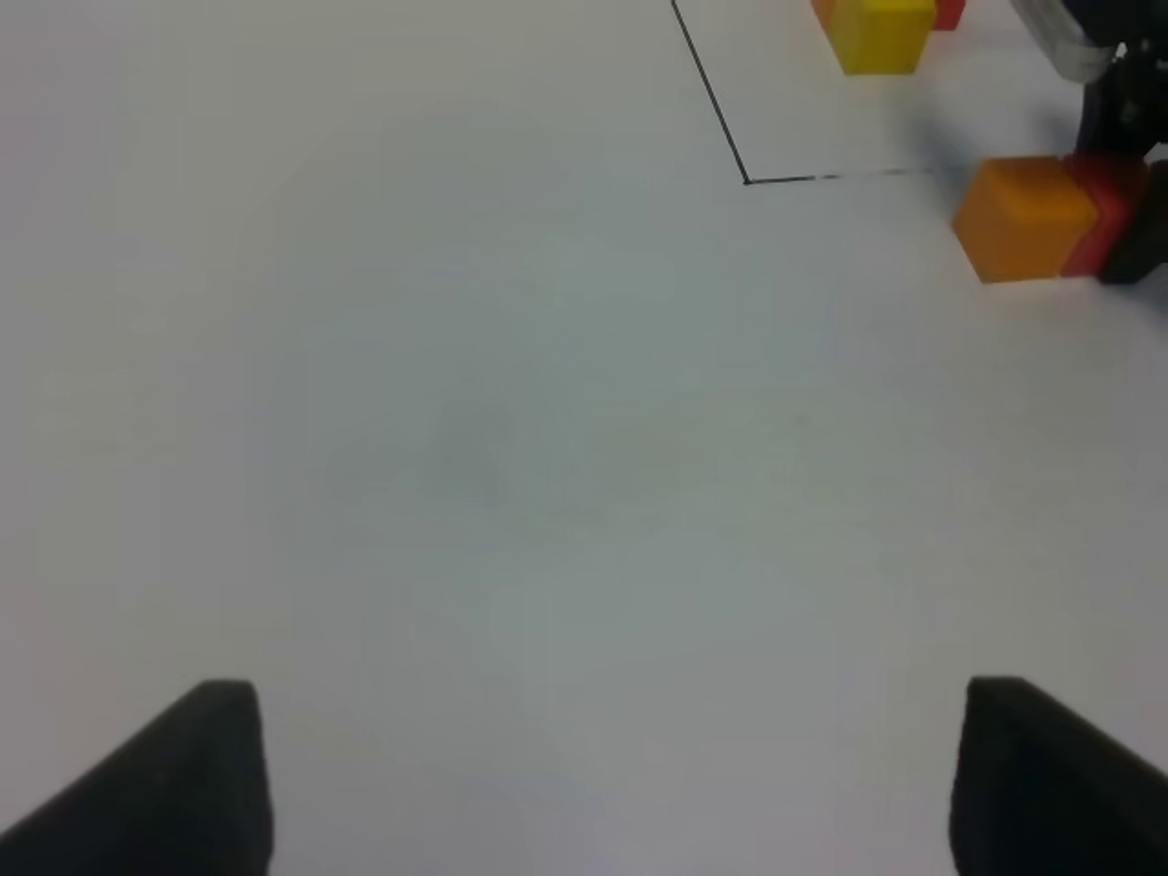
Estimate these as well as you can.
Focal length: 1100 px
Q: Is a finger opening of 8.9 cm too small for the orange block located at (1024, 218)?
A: No.
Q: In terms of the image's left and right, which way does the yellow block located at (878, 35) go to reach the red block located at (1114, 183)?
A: right
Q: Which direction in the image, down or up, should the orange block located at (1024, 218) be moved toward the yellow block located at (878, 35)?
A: up
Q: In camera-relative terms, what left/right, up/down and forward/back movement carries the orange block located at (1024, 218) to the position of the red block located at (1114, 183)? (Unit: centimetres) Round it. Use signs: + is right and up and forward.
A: (4, 2, 1)
